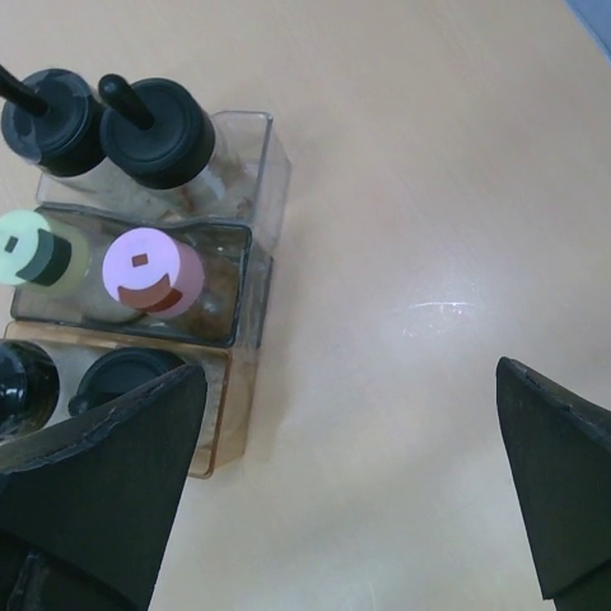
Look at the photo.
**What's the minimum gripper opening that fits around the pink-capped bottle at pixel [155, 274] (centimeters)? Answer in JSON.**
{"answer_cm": 4.6}

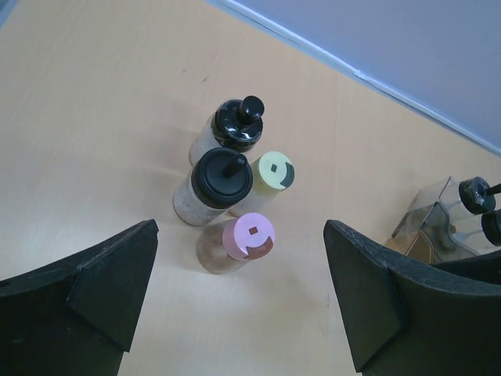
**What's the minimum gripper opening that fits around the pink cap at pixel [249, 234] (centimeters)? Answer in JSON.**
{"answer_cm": 5.5}

